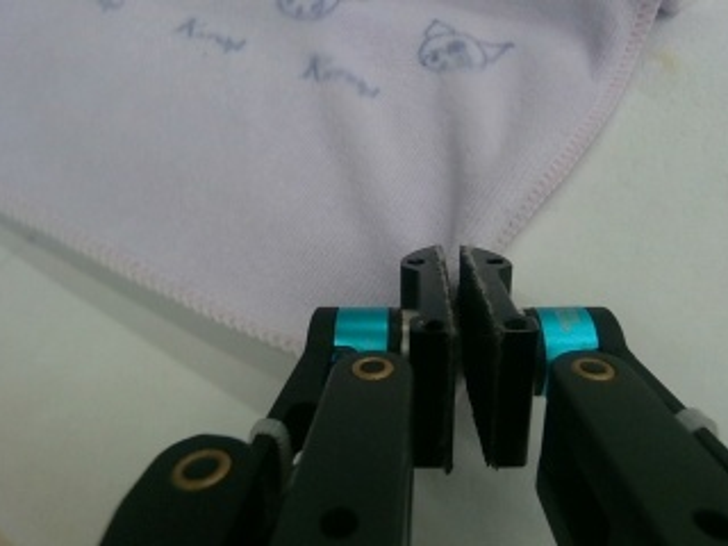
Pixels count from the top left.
### How far is point (233, 151) from the towel at (260, 171)?
about 14 mm

### How far is point (110, 142) from point (28, 217)?
about 31 mm

### How far is point (37, 219) from point (274, 224)?
about 68 mm

